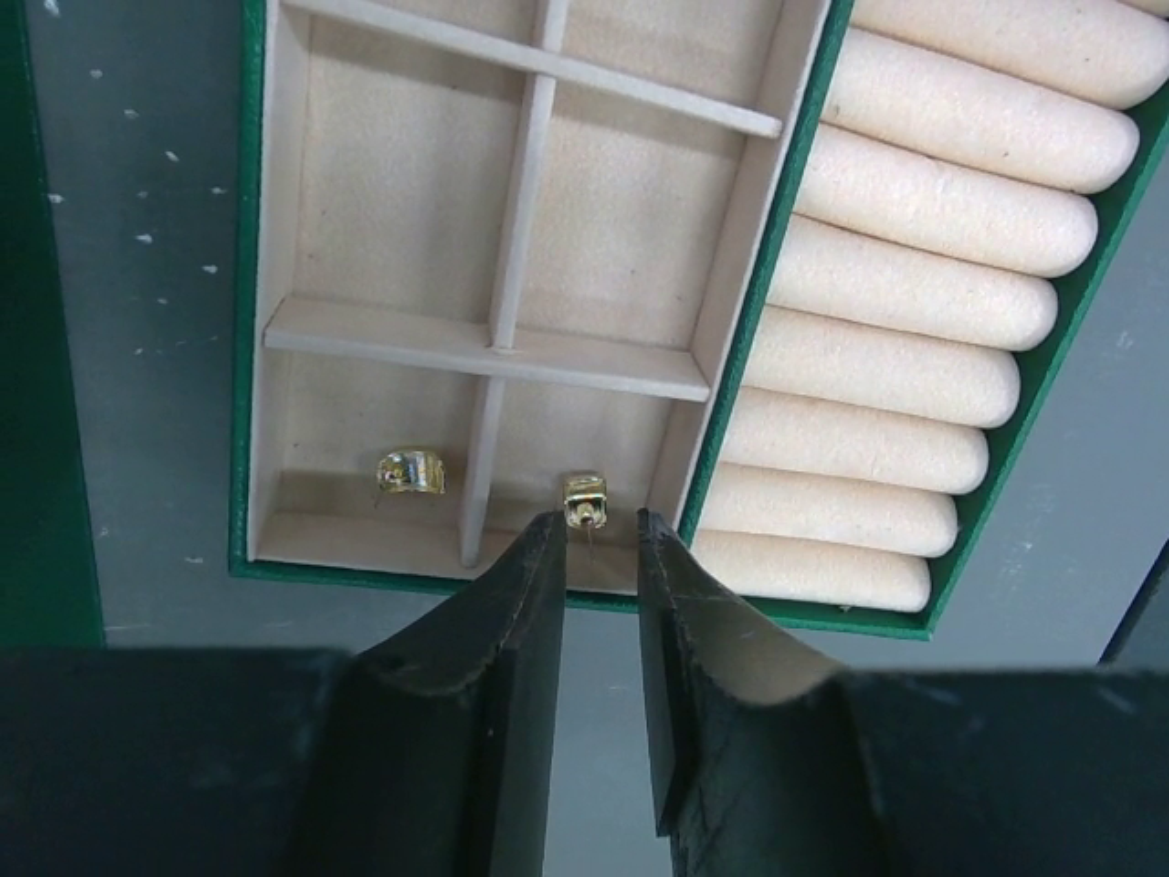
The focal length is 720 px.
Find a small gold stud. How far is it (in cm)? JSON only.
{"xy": [408, 470], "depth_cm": 14.9}
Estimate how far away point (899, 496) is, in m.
0.157
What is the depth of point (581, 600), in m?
0.151
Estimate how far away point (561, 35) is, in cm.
11.0
